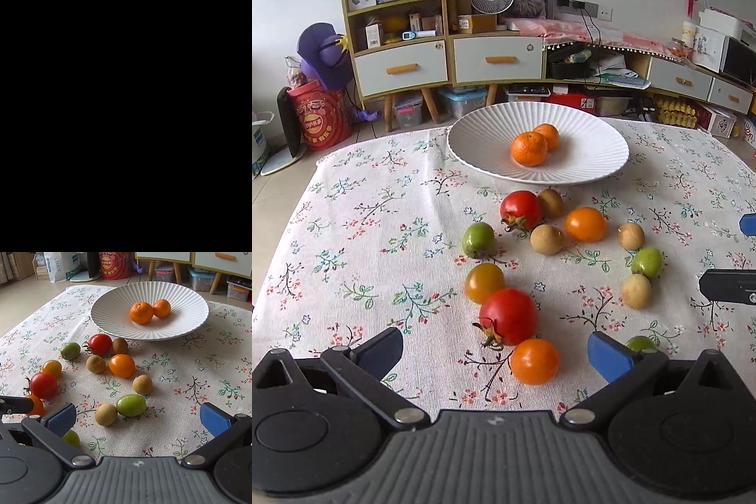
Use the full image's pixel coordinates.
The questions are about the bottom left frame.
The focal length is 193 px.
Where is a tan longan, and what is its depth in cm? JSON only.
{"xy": [106, 414], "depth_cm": 20.8}
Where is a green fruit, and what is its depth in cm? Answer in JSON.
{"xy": [131, 405], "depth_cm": 21.2}
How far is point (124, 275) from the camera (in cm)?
138.5
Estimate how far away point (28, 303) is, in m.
1.30
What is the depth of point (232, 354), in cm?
29.3
